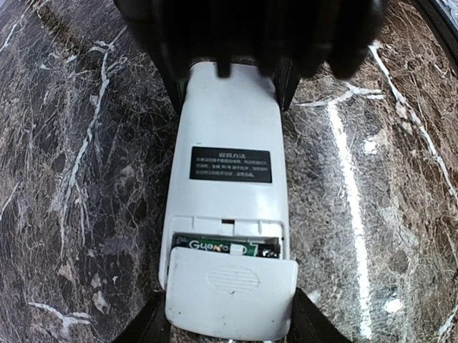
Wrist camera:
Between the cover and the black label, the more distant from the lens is the black label.
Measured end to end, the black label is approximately 3.7 centimeters.
